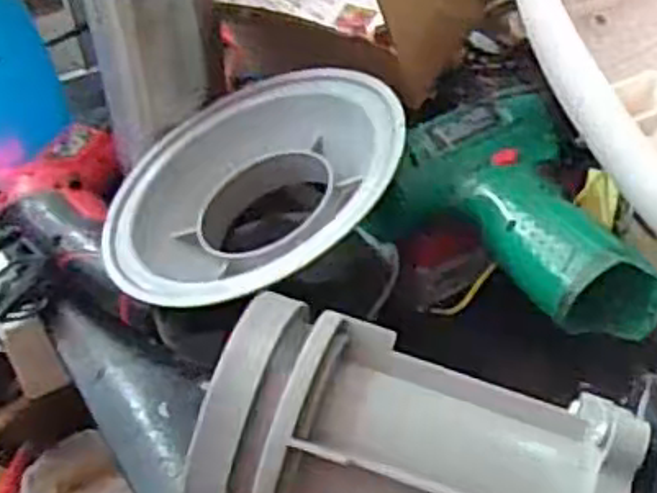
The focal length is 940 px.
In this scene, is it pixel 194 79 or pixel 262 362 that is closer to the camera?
pixel 262 362

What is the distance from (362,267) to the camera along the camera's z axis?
44.9 cm

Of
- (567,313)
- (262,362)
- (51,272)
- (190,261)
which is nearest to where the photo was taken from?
(262,362)

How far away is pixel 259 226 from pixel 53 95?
20.2 centimetres

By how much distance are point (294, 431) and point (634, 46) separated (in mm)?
374

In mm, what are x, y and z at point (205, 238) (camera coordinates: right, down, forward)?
(-61, -4, 472)

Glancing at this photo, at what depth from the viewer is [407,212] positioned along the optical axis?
47.1 centimetres

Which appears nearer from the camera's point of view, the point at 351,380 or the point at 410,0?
the point at 351,380

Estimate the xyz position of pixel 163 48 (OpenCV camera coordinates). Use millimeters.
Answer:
(-86, -103, 488)

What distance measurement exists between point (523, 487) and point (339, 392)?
59 mm

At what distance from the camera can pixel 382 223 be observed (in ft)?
1.54

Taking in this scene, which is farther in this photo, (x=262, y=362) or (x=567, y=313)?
(x=567, y=313)

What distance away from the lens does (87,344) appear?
506mm

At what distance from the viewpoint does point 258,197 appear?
50.3cm

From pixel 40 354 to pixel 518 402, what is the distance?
0.35 m

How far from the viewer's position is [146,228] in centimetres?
46.9

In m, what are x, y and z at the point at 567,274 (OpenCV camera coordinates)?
(0.107, 0.012, 0.420)

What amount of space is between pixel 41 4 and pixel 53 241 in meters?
0.37

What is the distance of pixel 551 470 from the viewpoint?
10.62 inches

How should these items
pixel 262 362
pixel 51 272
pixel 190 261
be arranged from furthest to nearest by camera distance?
pixel 51 272 → pixel 190 261 → pixel 262 362

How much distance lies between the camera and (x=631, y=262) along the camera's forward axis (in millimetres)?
420

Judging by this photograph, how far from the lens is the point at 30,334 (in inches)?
21.08

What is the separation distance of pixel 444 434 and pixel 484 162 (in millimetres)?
244
